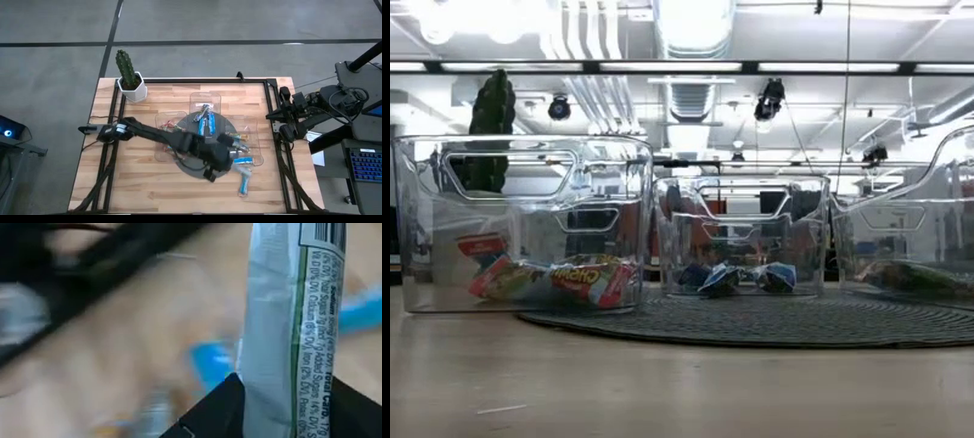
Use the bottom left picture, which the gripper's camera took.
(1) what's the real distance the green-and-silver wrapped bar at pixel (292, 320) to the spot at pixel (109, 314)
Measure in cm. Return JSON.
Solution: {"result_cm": 36.6}
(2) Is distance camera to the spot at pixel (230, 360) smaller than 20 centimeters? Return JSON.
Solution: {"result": false}
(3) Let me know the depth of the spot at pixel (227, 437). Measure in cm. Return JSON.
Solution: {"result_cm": 7.0}
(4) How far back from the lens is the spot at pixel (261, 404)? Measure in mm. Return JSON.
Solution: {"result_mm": 92}
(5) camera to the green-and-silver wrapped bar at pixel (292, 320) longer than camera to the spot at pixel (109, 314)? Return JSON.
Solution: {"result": false}
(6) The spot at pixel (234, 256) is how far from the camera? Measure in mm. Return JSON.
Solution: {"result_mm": 394}
